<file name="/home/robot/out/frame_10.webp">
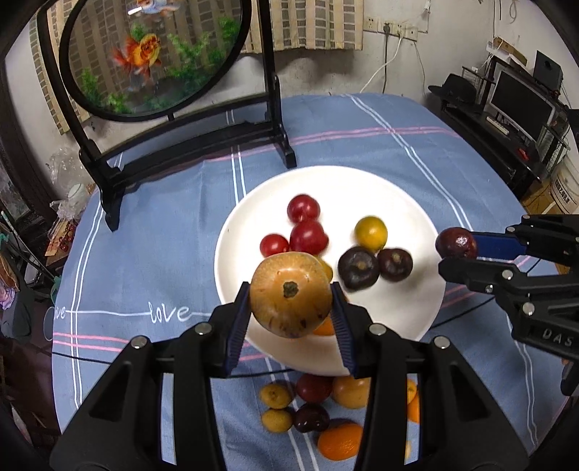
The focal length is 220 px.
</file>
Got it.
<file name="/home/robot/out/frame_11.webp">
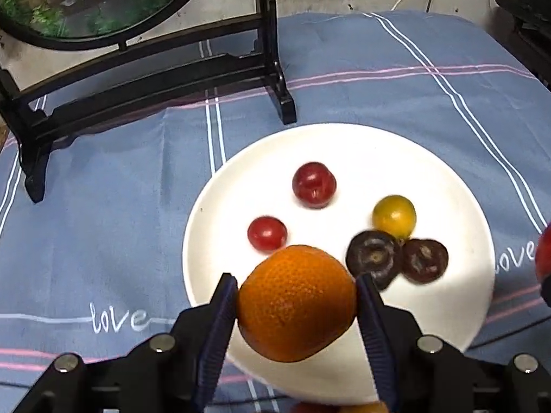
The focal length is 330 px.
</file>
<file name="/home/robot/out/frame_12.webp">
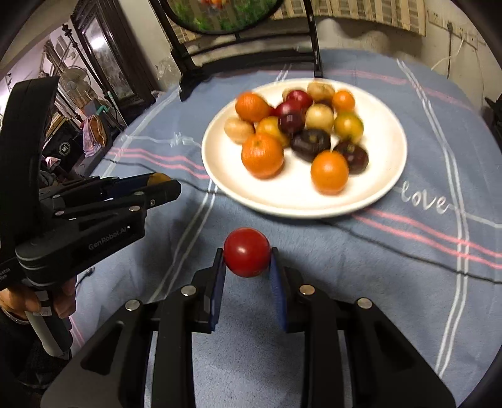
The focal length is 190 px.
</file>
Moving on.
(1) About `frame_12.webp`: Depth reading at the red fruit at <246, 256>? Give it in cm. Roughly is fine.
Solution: roughly 11 centimetres
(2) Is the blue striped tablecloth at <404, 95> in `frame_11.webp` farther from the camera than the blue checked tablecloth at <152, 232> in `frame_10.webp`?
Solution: yes
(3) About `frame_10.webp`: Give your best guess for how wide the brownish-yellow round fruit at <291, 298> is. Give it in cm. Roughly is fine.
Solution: roughly 4 centimetres
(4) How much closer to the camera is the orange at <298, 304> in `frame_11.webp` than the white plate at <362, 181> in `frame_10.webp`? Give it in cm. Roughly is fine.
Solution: 19 centimetres
